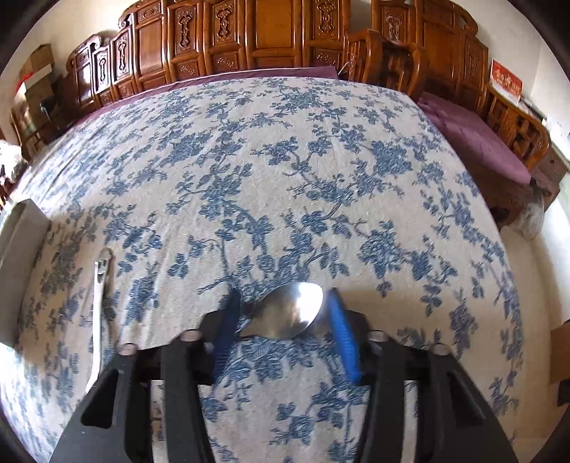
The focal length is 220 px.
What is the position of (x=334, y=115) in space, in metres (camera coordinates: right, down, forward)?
(0.069, -0.169, 0.257)

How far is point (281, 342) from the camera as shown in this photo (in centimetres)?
11.4

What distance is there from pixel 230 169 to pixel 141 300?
0.14 meters

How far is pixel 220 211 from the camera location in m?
0.17

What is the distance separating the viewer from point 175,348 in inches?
2.59

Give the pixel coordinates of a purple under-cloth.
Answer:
(481, 142)

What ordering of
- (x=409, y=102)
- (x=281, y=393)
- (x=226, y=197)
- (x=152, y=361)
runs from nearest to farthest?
1. (x=152, y=361)
2. (x=281, y=393)
3. (x=226, y=197)
4. (x=409, y=102)

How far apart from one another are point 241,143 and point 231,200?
0.09 meters

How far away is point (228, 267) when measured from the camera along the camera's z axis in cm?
14.0

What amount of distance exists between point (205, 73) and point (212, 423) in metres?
1.26

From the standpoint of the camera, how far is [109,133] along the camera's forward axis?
300 millimetres

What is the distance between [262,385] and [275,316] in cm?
4.0

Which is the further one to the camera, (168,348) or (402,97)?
(402,97)

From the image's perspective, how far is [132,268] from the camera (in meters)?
0.14

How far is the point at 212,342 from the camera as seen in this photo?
0.240ft

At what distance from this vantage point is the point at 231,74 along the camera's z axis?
75.1 centimetres

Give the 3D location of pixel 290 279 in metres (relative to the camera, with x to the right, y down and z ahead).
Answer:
(0.004, 0.024, 0.135)

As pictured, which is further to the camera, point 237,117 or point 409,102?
point 409,102
